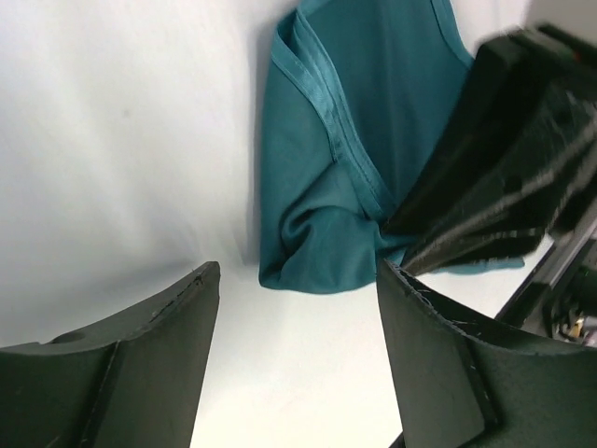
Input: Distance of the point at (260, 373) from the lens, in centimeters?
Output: around 17.6 centimeters
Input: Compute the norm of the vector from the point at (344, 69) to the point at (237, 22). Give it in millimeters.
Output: around 66 millimeters
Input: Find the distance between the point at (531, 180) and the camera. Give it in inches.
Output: around 6.1 inches
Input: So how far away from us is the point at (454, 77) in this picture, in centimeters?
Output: around 25.8 centimeters
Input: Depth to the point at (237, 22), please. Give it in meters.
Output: around 0.160 meters
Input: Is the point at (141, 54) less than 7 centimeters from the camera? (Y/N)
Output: N
